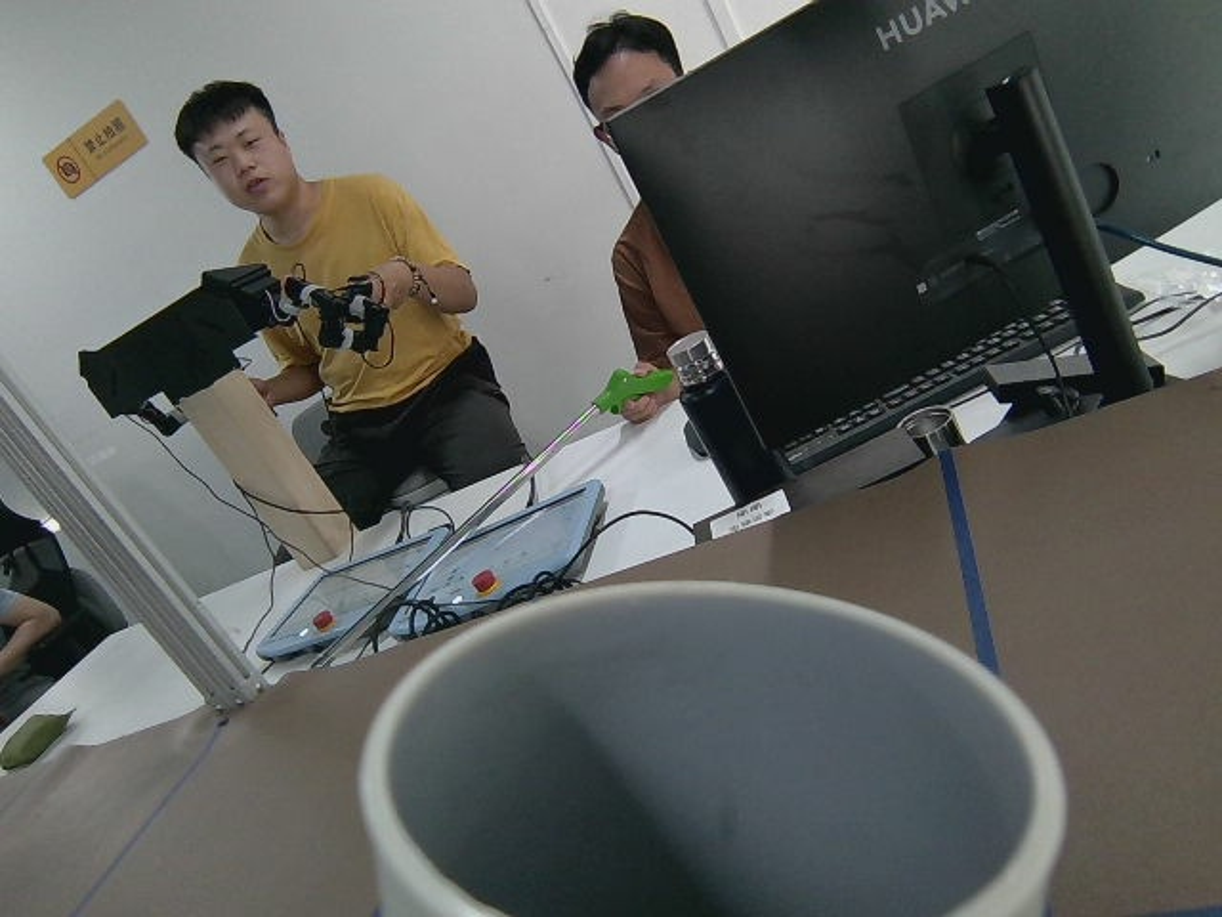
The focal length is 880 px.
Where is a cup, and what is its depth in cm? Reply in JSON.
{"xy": [728, 749], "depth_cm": 16.1}
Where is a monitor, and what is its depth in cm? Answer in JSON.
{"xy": [829, 186], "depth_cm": 70.7}
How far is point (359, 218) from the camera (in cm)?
193.3
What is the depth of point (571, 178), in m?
2.60
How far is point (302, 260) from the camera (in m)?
1.96
